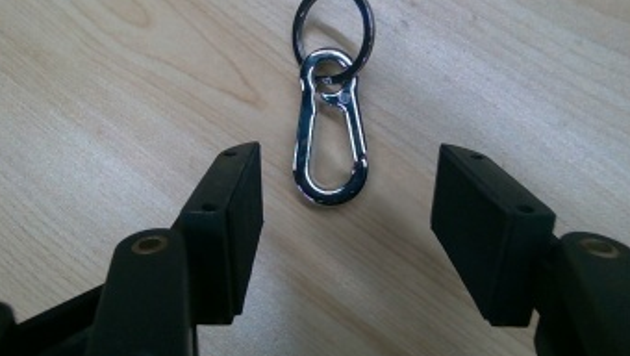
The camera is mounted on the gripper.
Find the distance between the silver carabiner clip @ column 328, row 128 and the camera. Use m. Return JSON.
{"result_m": 0.129}
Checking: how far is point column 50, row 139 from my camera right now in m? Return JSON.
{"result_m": 0.136}
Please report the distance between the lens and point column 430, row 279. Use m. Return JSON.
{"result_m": 0.124}
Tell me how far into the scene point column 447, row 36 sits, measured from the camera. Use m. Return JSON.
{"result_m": 0.127}
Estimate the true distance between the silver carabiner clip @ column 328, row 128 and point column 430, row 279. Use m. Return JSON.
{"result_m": 0.056}
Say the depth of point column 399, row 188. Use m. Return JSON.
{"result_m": 0.126}
